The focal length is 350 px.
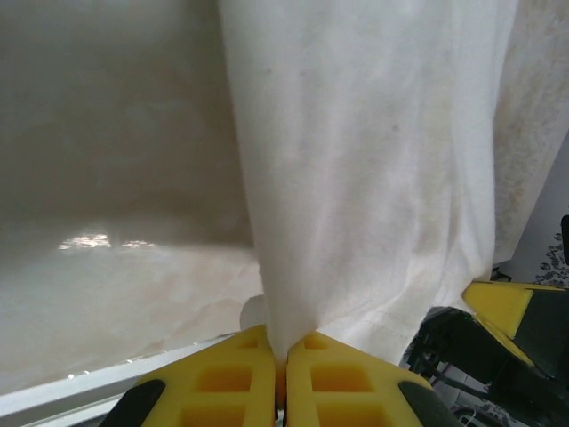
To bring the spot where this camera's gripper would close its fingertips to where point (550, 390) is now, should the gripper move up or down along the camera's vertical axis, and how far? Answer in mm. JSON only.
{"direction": "down", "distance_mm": 140}

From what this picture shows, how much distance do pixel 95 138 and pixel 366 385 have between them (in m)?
0.097

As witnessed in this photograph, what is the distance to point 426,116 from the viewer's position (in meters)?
0.198

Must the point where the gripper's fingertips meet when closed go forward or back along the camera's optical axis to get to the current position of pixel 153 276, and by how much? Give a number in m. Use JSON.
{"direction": "forward", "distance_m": 0.039}

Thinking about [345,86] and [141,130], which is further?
[345,86]

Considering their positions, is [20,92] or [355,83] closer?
[20,92]

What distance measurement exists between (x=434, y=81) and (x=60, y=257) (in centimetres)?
19.7

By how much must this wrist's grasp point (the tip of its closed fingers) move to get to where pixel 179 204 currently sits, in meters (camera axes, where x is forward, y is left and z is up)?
(0.036, 0.038, 0.039)

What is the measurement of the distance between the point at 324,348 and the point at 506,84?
13.21 inches

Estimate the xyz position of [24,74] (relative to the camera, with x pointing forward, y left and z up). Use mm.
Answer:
(87, 64, 36)

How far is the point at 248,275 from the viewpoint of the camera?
0.169 metres

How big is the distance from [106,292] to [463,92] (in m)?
0.227

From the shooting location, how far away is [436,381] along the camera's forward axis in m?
0.468

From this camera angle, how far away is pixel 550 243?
2.083 ft

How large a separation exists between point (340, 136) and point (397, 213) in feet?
0.239

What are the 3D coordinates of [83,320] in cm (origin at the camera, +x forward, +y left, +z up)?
(12.0, 6.7, -3.6)

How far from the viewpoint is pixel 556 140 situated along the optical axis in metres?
0.526

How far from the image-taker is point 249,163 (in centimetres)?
12.4

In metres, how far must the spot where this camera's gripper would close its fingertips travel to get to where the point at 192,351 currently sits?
0.082

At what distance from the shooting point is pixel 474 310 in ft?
0.806

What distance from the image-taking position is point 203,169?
13.2 centimetres

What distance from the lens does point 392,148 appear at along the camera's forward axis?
18.2 centimetres

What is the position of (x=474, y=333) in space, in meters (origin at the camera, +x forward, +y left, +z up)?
(0.420, -0.237, -0.141)

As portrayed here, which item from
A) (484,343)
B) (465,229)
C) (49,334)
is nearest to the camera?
(49,334)

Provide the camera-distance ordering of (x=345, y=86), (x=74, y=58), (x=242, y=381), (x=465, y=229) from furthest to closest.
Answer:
(x=465, y=229)
(x=345, y=86)
(x=74, y=58)
(x=242, y=381)
